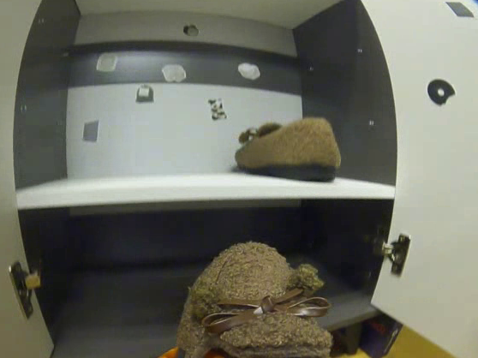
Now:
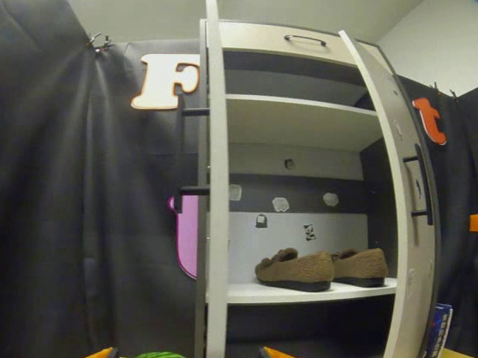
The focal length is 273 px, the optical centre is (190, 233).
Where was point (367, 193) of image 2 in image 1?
[302, 70]
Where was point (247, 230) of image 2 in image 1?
[123, 107]
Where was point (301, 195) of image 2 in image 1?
[205, 64]
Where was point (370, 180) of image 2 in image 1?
[306, 57]
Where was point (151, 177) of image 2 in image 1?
hidden
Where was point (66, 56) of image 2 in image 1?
out of view
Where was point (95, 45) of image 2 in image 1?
out of view
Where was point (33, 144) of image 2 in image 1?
out of view
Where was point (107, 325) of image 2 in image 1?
out of view
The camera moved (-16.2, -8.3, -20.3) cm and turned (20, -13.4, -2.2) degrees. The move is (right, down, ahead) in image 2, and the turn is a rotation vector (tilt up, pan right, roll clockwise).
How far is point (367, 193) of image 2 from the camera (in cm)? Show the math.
Match in image 1: (302, 70)
Lens distortion: too large to triangulate
Depth by eye ≈ 70.0 cm
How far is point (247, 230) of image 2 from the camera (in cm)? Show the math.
Match in image 1: (123, 107)
Lens distortion: too large to triangulate
Depth by eye ≈ 75.1 cm
